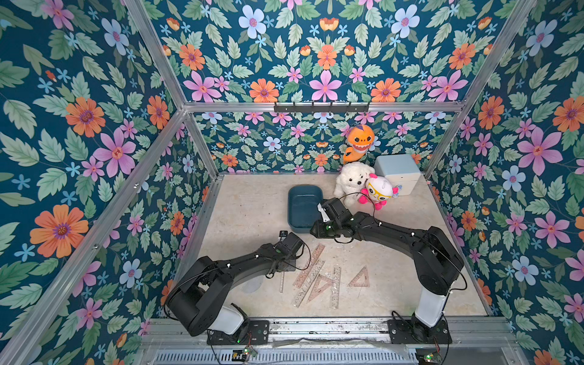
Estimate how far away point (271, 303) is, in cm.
82.0
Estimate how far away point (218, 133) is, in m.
1.077
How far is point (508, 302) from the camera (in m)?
0.776
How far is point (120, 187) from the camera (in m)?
0.658
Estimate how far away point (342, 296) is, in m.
0.833
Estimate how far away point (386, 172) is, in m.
1.016
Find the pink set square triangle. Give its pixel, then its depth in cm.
(322, 283), 86.1 cm
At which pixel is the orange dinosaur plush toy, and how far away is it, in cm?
(361, 137), 98.3 cm
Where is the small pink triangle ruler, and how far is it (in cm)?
(361, 279), 87.3 cm
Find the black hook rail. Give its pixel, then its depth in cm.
(294, 109), 93.5 cm
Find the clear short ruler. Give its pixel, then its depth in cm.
(336, 278), 87.3 cm
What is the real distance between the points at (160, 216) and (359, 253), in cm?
80.6
